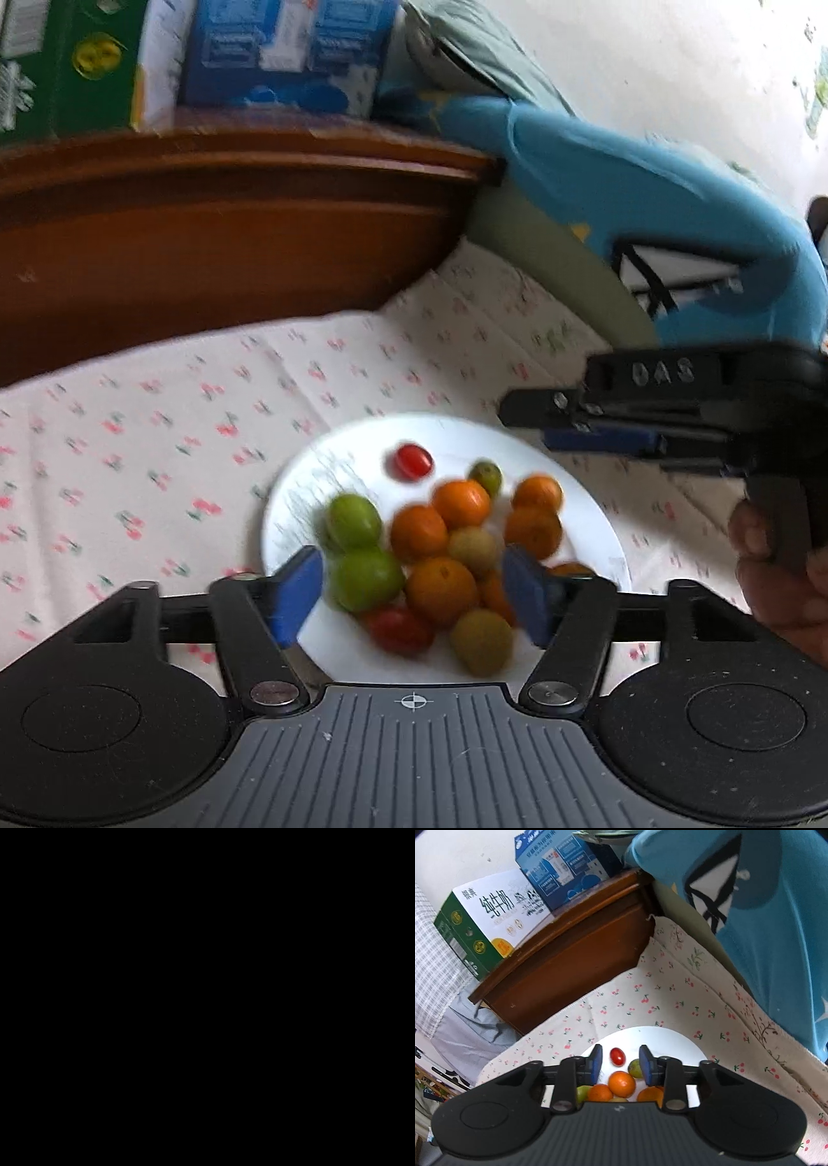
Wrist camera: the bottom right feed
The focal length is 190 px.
Side to side, the width of the cherry tomato at pixel (617, 1056) is about 0.8 in.
The distance separating the plate at pixel (676, 1040) and the tablecloth at pixel (673, 995) is roughly 3.3 in.
Of the two, the cherry tomato at pixel (617, 1056) and the cabinet at pixel (580, 939), the one nearest the camera is the cherry tomato.
